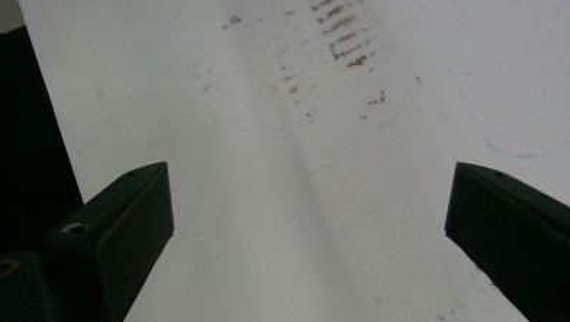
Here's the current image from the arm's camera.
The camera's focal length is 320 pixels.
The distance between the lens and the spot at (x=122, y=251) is 6.9 cm.
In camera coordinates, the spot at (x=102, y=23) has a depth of 25.5 cm.
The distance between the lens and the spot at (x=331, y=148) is 23.8 cm.
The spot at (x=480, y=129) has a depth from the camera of 23.6 cm.
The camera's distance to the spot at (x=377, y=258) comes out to 23.0 cm.
